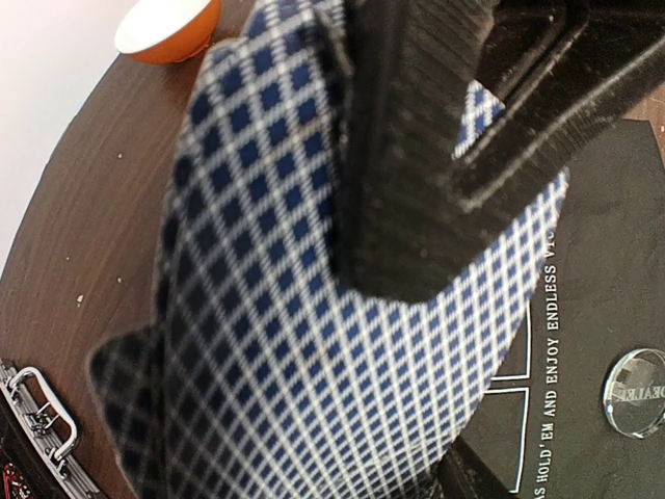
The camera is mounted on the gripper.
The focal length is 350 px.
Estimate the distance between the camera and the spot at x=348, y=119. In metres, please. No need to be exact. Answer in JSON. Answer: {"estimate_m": 0.04}
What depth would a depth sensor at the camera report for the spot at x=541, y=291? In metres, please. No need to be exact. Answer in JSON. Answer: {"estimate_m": 0.19}
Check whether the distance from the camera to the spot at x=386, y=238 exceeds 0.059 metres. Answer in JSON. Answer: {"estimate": false}
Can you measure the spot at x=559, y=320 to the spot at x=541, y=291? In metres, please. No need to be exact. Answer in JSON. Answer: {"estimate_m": 0.02}
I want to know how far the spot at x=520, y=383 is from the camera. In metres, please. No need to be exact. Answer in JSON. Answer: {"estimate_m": 0.18}
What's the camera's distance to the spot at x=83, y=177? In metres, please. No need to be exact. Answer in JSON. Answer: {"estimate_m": 0.28}
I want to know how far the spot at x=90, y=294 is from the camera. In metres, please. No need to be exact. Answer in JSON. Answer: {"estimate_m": 0.25}
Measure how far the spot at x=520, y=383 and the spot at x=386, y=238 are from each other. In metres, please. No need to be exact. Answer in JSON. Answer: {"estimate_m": 0.19}
